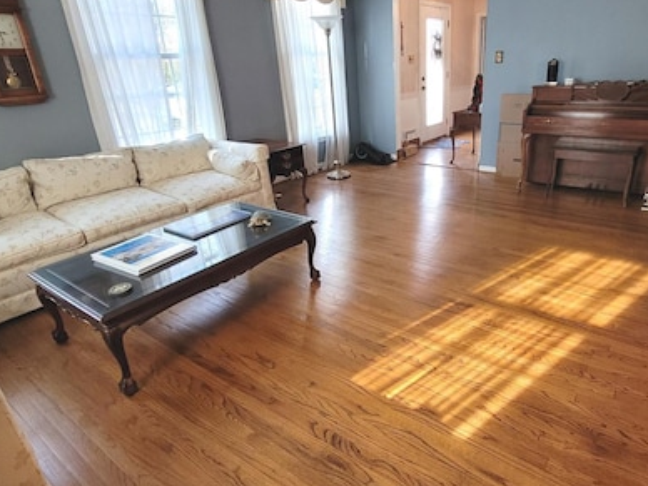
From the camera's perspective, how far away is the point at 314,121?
5.34 meters

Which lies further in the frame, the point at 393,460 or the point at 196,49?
the point at 196,49

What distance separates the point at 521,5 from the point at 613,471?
438 centimetres

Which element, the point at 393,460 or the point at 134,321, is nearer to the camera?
the point at 393,460

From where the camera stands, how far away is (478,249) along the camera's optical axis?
9.85 feet

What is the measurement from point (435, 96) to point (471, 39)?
1.77 metres

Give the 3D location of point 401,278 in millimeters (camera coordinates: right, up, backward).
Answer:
(540, -226, -2748)

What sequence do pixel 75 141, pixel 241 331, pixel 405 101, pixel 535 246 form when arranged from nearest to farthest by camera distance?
pixel 241 331 < pixel 535 246 < pixel 75 141 < pixel 405 101

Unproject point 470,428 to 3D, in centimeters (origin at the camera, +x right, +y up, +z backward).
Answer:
(59, -73, -162)

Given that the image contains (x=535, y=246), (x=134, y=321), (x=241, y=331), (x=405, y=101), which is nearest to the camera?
(x=134, y=321)

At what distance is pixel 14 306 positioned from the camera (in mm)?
2733

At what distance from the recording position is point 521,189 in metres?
4.18

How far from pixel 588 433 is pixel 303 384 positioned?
1.19 m

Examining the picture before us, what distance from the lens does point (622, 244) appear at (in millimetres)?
2819

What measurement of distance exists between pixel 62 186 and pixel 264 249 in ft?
5.89

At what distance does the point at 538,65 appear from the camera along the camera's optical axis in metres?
4.12

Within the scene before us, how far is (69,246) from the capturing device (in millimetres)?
2875

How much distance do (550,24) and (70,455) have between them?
4.94 meters

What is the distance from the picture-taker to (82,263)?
240cm

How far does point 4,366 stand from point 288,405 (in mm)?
1488

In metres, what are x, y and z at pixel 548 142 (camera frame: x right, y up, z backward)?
(2.38, 1.06, -4.03)

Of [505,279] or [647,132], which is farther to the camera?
[647,132]

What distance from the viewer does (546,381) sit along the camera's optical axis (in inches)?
69.5
